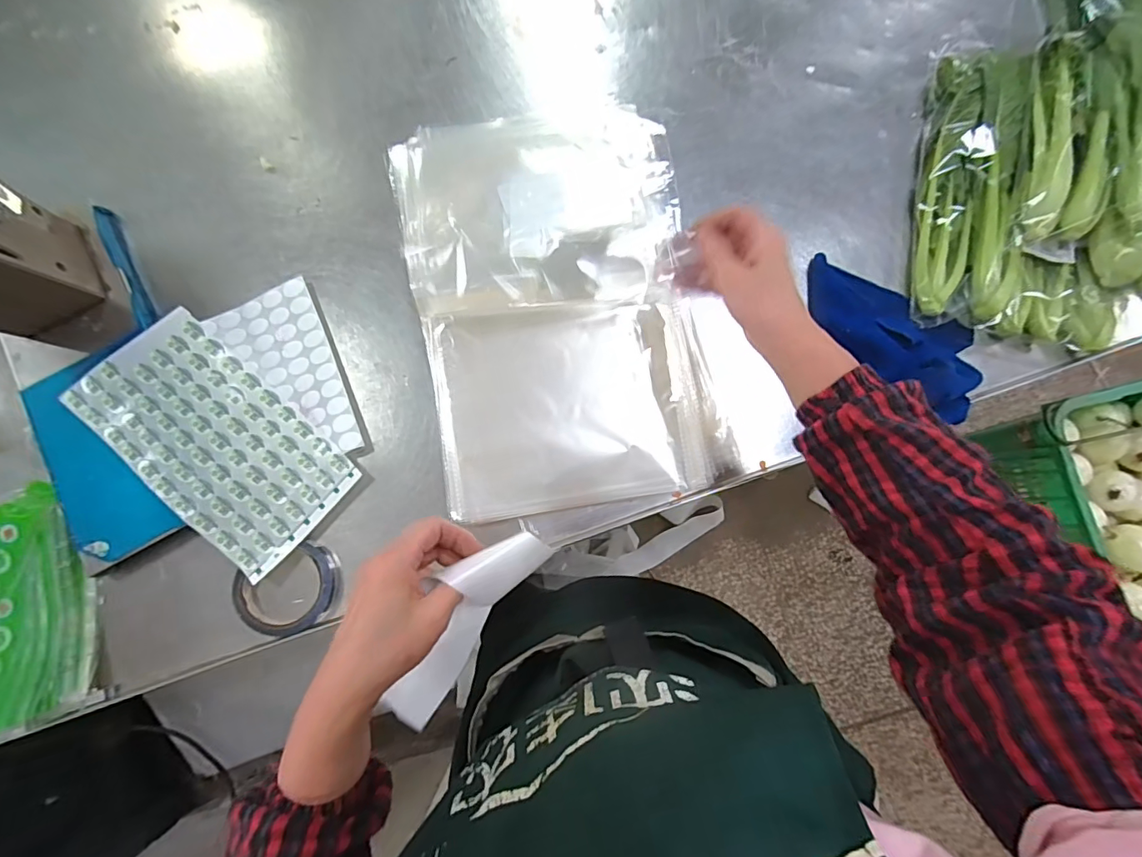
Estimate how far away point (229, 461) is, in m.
0.48
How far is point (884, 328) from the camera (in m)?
0.46
